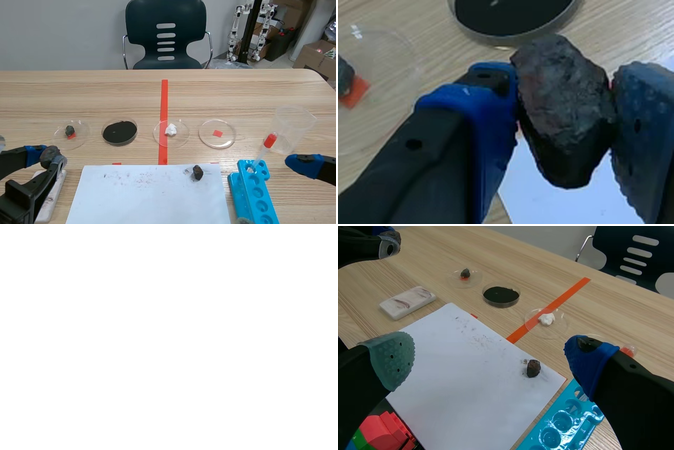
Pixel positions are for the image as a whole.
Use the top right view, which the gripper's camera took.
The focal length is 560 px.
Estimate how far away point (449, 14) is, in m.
0.35
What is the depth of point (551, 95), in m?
0.11
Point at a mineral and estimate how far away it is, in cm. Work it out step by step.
Pixel: (560, 101)
Edges: (555, 34), (577, 187)
Span in the image = sqrt((577 - 555)**2 + (187 - 34)**2) = 155 px
Real span ~ 3.4 cm
Depth = focal length * real span / span in the image = 560 * 3.4 / 155 = 12.3 cm
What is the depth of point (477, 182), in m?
0.11
